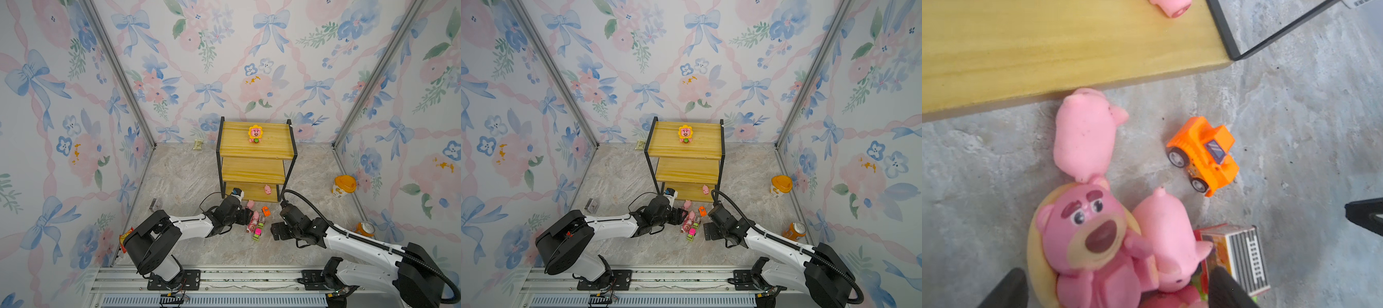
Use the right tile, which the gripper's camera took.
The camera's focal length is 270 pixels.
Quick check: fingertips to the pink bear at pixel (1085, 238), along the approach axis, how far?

Approx. 0.6 inches.

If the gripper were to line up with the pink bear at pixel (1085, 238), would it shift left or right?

Easy: left.

